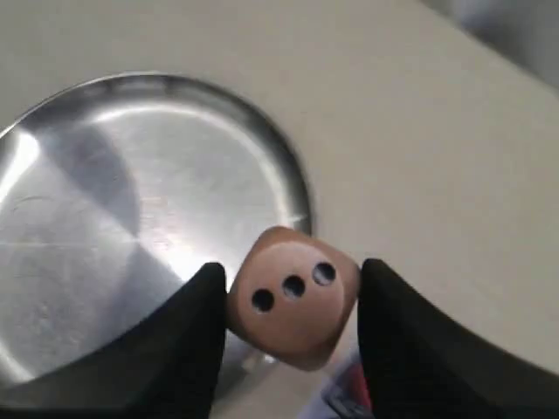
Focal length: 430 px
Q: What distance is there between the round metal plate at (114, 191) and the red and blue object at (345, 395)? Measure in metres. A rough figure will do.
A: about 0.21 m
